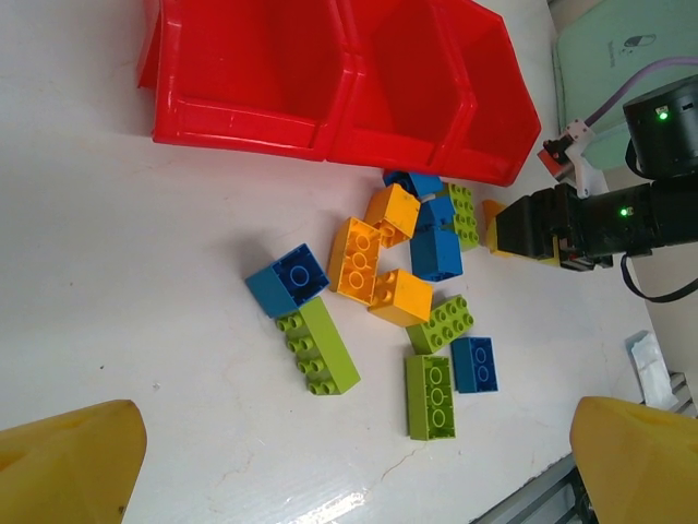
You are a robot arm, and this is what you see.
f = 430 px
Question: Depth estimate for the yellow-orange brick located at <494, 231>, please. Tell me briefly.
Answer: In camera coordinates, the yellow-orange brick located at <494, 231> has a depth of 43.1cm.

Question: For my depth test, please say which of pixel <464, 109> and pixel <147, 88> is the farther object. Tell me briefly.
Answer: Of the pair pixel <464, 109> and pixel <147, 88>, the one farther out is pixel <464, 109>.

Question: How far does the camera sit from pixel <326, 397>? Tell me briefly.
Answer: The estimated depth of pixel <326, 397> from the camera is 30.1cm.

Question: Give the depth of pixel <231, 475> relative to the camera. Tell me briefly.
Answer: In this image, the depth of pixel <231, 475> is roughly 25.1cm.

Question: Which object, pixel <336, 73> or pixel <561, 187>, has more distance to the camera? Tell me briefly.
Answer: Seen from the camera, of pixel <336, 73> and pixel <561, 187> the further one is pixel <561, 187>.

Question: distance camera pixel <445, 335>
Tell me briefly.
Answer: Pixel <445, 335> has a depth from the camera of 35.7cm.

